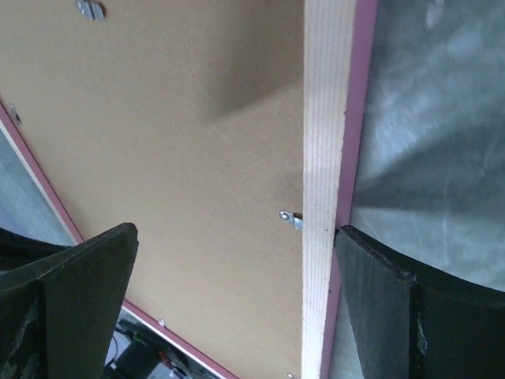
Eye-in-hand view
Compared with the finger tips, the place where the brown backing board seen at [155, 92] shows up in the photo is higher.
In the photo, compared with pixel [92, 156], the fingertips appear lower.
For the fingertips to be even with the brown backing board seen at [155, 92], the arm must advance 3.0 in.
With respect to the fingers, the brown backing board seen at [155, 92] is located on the left.
